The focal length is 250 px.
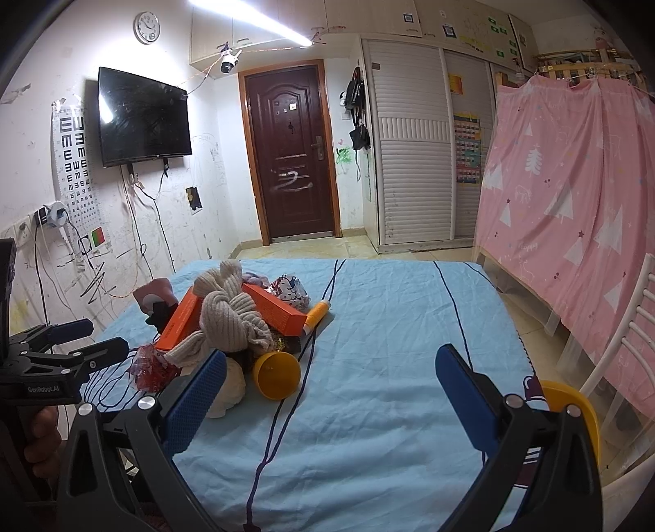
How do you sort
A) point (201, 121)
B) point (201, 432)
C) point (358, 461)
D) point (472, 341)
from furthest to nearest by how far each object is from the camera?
point (201, 121), point (472, 341), point (201, 432), point (358, 461)

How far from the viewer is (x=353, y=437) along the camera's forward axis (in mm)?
158

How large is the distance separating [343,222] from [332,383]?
8.809 feet

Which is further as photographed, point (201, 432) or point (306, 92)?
point (306, 92)

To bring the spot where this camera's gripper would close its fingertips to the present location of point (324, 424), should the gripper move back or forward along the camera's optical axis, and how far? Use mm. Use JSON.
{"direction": "forward", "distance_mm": 40}

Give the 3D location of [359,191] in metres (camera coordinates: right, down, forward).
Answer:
(0.330, -0.951, 2.601)

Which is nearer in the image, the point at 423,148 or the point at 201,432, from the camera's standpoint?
the point at 201,432

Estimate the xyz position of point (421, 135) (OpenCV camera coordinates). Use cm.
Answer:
(78.6, -122.9, 179.9)

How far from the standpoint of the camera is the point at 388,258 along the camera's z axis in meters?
2.21

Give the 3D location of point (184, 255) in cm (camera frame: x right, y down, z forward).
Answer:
(-103.1, -16.7, 157.5)

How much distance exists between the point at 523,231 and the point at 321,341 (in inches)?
60.33

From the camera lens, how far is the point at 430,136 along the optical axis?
180.1 cm

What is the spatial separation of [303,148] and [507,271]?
7.289 feet

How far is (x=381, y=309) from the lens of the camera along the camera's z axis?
305 mm

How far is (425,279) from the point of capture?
357mm

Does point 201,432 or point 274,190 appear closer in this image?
point 201,432

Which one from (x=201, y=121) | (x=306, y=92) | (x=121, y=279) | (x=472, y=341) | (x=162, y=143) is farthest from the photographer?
(x=306, y=92)

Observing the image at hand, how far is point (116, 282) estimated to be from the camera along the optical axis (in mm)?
881

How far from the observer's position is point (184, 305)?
0.759ft

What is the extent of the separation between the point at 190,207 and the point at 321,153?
1465mm

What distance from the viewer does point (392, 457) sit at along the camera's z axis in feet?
0.46

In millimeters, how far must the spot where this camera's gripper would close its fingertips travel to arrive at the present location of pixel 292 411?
94

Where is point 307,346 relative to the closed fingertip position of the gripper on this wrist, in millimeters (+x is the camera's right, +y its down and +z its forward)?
(-24, 34, 130)

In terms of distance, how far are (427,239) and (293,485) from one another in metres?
2.41

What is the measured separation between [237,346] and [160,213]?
153.7 cm

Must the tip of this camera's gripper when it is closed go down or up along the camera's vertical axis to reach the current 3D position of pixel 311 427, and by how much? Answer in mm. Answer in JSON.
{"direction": "down", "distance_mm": 76}

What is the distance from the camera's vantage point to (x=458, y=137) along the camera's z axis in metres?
1.83
